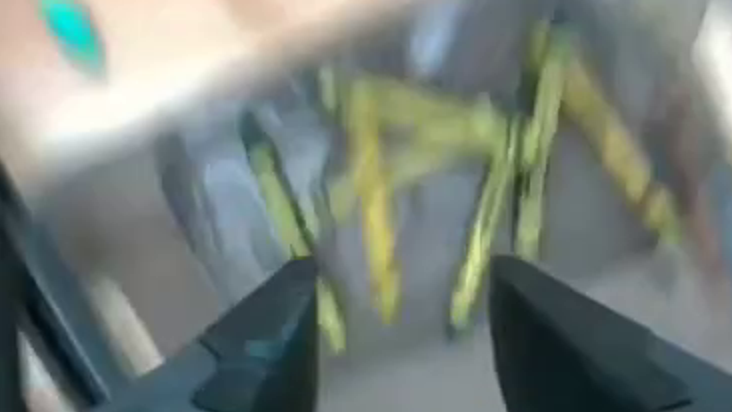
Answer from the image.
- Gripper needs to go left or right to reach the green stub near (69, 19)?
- Left.
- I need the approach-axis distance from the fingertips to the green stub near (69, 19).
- About 149 mm.
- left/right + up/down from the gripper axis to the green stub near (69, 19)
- Left: 115 mm, then up: 29 mm.
